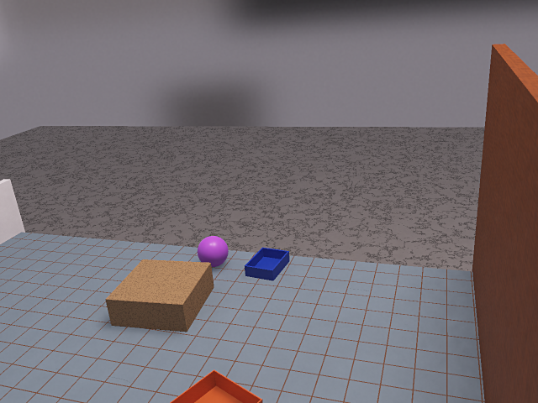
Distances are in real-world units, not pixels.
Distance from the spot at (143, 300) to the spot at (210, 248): 0.211 metres
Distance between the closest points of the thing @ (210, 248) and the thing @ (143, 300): 0.056 metres
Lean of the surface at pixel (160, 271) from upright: 90 degrees
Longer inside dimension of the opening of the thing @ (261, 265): 0.080 metres
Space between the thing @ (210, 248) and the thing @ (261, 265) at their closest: 0.054 metres
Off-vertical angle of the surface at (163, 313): 0 degrees
